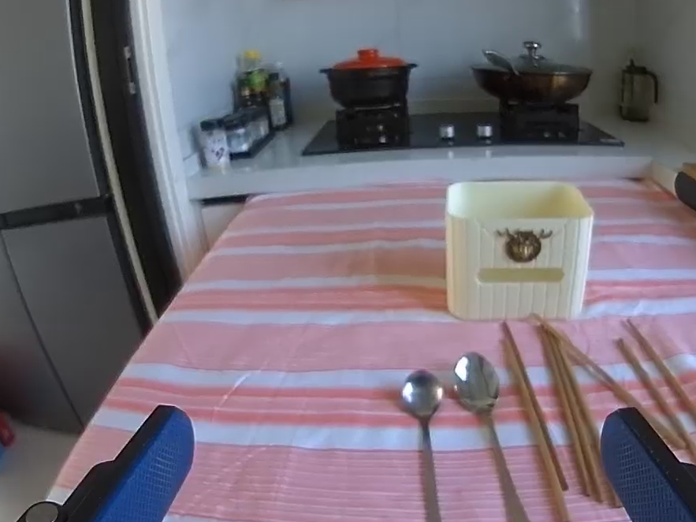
**Question:** Would the cream utensil holder at (519, 239) sit on the right once the photo is rotated through 180 degrees?
**Answer:** no

**Question:** To slip past the fridge at (46, 271) without contact, should the gripper travel along the left or right part of the frame?
**Answer:** right

